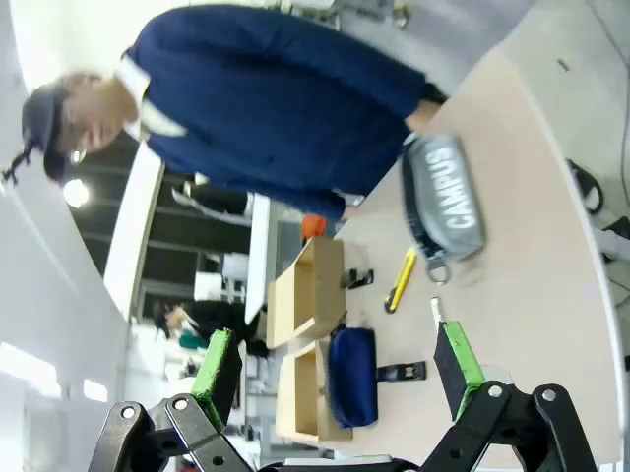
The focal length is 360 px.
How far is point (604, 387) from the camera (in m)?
0.253
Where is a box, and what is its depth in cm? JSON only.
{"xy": [302, 297], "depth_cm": 106.5}
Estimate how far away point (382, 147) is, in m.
0.799
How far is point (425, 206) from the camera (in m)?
0.540
